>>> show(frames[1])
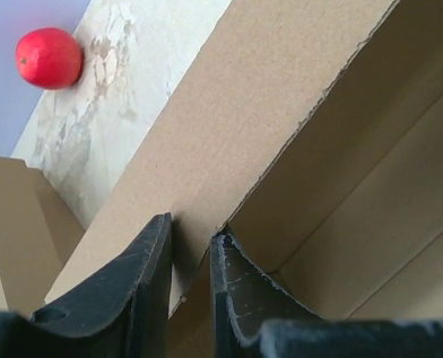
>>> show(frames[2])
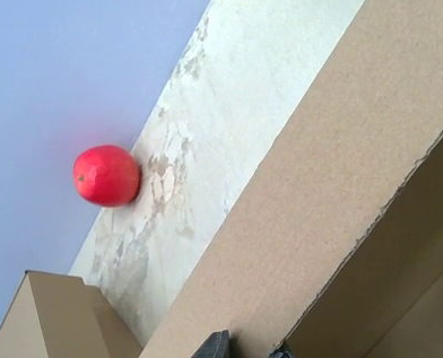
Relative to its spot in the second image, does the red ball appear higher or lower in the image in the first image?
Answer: higher
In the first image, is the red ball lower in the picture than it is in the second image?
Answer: no
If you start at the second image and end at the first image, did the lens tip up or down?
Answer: down
